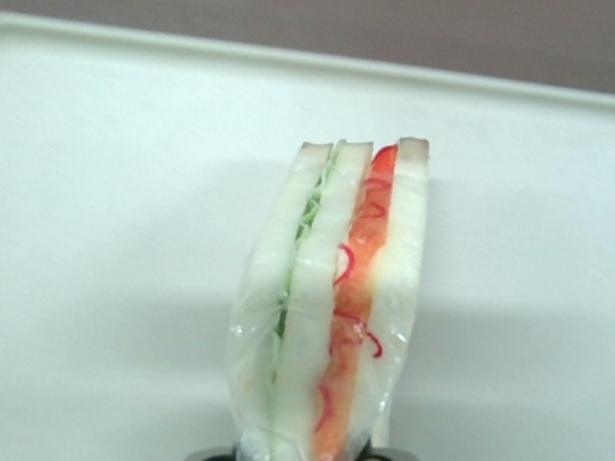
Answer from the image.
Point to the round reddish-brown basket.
The camera can't see the round reddish-brown basket from here.

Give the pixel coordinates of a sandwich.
(336, 328)

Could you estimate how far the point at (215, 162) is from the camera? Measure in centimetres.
Somewhere near 24.0 cm.

